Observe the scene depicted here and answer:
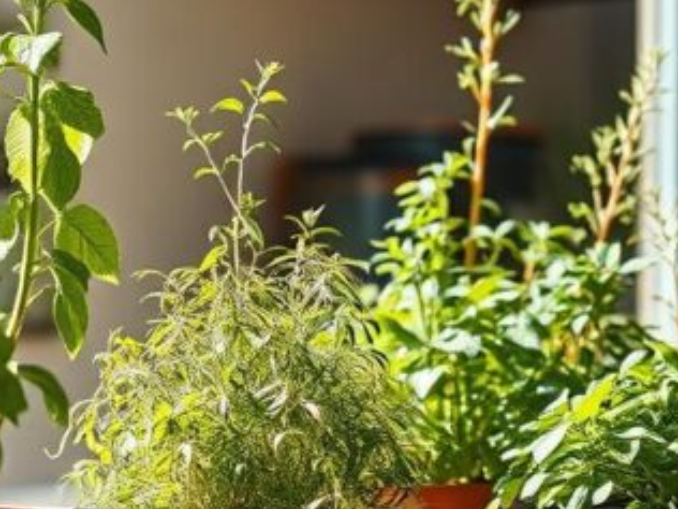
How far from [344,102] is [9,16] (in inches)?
15.7

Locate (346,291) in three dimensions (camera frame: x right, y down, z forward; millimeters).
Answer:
(4, 20, 1272)

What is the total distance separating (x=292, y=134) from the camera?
276 centimetres

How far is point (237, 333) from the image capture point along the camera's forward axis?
4.01 ft

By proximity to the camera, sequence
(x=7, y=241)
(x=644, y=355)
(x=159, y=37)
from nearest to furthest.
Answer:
(x=7, y=241), (x=644, y=355), (x=159, y=37)

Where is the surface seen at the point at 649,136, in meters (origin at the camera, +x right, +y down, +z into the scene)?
(0.27, -0.10, 2.01)

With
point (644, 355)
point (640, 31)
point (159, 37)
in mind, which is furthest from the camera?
point (159, 37)

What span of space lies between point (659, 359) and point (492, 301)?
4.5 inches

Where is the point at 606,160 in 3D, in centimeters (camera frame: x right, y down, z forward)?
(17, -6, 149)

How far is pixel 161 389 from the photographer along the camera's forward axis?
47.9 inches

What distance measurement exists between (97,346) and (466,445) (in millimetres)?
912

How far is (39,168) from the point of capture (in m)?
1.13

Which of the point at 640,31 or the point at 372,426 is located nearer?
the point at 372,426

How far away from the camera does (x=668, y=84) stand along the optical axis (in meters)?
2.03

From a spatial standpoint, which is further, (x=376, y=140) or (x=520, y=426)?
(x=376, y=140)

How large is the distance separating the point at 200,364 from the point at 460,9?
40 centimetres

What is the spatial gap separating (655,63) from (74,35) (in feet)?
3.71

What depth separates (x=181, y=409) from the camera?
1.20m

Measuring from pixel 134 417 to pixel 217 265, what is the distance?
0.46 ft

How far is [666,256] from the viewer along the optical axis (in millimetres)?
1485

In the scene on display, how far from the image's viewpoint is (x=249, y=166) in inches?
108

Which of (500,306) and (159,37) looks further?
(159,37)

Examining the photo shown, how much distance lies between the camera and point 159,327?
1.25 meters
